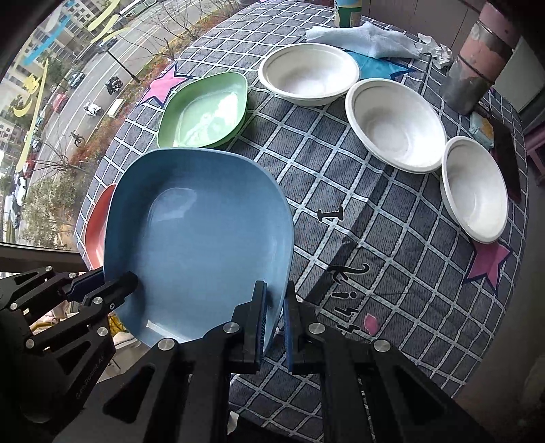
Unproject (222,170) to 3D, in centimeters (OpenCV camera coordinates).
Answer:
(-3.2, -3.9, 12.2)

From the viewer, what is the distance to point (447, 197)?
16.5 centimetres

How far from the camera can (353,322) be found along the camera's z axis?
20.3 cm

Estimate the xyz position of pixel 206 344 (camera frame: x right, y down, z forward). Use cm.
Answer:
(-2.4, 3.9, 6.5)

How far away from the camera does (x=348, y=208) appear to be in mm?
217

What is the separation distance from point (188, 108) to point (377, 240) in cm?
33.4

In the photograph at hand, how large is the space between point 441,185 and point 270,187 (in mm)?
212

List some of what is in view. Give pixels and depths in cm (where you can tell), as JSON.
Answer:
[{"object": "grey-pink cylinder", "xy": [476, 58]}, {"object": "checked cloth", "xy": [374, 239], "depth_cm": 21.0}, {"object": "pale blue towel", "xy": [364, 39]}]

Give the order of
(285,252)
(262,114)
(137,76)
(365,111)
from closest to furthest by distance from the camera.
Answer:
(285,252)
(365,111)
(262,114)
(137,76)

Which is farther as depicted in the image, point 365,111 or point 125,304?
point 365,111

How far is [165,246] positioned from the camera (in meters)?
0.143

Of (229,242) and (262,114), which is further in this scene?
(262,114)

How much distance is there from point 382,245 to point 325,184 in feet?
0.303

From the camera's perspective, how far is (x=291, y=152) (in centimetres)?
23.7

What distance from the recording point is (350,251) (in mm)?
211

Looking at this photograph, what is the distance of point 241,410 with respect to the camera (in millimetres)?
206

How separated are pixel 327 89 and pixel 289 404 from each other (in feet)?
1.371

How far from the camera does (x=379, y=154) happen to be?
17.5 cm
